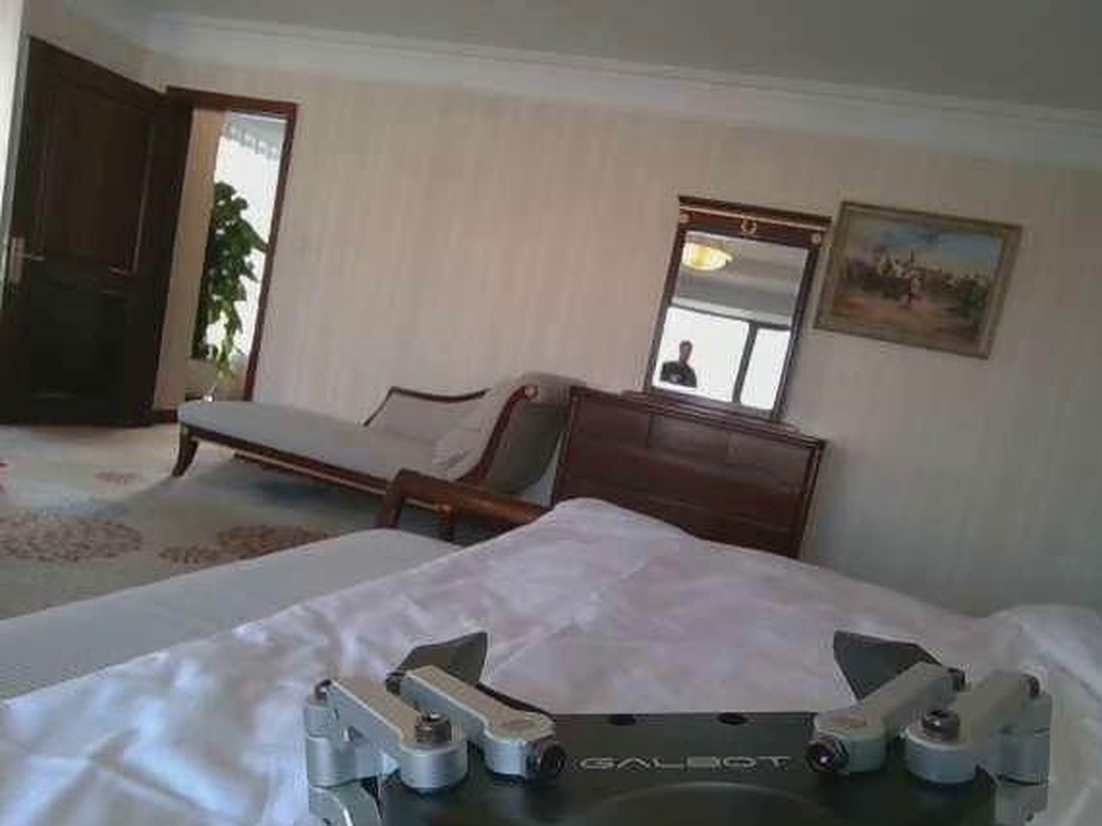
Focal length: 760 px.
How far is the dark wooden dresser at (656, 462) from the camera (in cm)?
329.3
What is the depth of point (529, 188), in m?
3.84
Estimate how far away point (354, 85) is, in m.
4.05
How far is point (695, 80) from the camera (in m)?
3.60
